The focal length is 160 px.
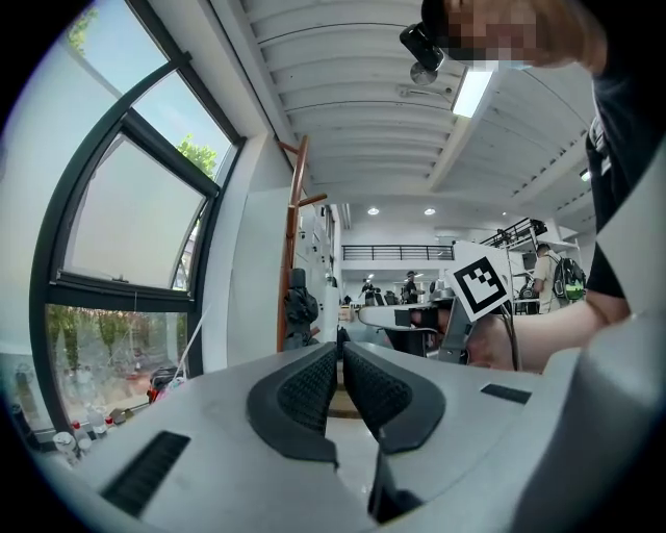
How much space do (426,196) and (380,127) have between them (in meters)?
1.207

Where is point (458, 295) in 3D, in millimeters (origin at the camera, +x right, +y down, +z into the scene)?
(135, 32, 144)

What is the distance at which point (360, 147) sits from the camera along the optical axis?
5.191 ft

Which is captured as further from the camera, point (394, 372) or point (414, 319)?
point (414, 319)

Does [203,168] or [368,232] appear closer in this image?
[203,168]

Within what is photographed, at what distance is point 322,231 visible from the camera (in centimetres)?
149.2

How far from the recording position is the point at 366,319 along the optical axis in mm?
185

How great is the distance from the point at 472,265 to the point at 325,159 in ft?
7.150

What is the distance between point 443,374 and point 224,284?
108.2cm

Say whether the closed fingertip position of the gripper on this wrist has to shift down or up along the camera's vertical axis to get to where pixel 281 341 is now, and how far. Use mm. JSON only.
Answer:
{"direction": "down", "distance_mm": 129}

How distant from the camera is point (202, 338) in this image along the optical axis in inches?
31.29

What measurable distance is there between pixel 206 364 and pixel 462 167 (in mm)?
3385

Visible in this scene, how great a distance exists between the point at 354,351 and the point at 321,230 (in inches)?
56.62

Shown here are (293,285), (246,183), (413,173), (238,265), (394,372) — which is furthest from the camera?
(413,173)

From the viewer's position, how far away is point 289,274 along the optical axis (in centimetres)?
36.9

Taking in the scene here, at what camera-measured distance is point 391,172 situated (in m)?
1.945

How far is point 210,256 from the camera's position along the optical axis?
0.906 m

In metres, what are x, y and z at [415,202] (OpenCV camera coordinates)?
(1.266, -0.996, 2.207)

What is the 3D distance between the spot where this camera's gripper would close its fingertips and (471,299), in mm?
144

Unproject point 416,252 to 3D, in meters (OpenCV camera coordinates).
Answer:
(2.531, -0.418, 4.527)

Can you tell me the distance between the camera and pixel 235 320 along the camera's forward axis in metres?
0.800

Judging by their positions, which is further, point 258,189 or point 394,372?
point 258,189

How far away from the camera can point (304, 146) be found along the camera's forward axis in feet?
1.537

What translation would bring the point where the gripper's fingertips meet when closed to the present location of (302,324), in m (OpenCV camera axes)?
(-0.078, 0.074, 0.216)

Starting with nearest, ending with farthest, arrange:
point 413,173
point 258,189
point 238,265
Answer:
point 238,265 → point 258,189 → point 413,173

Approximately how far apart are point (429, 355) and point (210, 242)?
4.196 feet

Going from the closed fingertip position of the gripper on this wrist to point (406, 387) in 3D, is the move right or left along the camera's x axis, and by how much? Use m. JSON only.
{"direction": "right", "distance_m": 0.021}
